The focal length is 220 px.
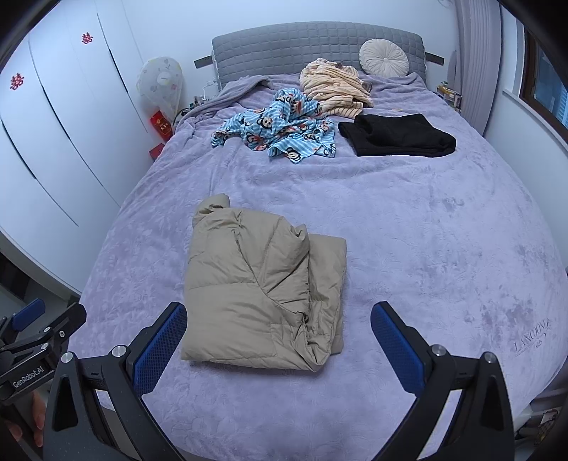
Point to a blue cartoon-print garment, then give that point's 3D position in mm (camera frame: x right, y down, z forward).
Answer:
(280, 128), at (6, -386, 665)

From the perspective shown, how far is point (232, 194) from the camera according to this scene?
1.957 feet

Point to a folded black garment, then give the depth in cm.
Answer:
[397, 136], 57.9 cm

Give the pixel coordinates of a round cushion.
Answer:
(383, 61)

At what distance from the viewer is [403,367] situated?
2.84 inches

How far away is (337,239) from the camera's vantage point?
0.38 m

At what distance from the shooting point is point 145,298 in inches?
16.90

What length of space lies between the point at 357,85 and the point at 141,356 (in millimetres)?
1134

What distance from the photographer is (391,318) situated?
0.305 feet

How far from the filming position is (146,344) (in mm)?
74

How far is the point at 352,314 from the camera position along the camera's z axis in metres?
0.35

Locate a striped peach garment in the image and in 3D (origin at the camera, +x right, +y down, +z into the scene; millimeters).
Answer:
(333,88), at (254, -705, 795)

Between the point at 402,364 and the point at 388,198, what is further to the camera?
the point at 388,198

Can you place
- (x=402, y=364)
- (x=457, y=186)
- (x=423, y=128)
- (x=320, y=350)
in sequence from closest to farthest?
(x=402, y=364), (x=320, y=350), (x=457, y=186), (x=423, y=128)

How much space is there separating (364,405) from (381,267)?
262mm

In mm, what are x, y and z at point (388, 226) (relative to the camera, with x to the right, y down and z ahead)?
(252, -37, 453)

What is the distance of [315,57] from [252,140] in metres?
1.05

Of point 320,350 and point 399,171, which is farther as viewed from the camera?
point 399,171

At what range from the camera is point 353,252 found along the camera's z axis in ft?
1.40

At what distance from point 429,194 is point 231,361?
61.1 cm

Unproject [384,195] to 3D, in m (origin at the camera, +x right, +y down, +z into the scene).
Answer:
(0.277, -0.123, 0.511)
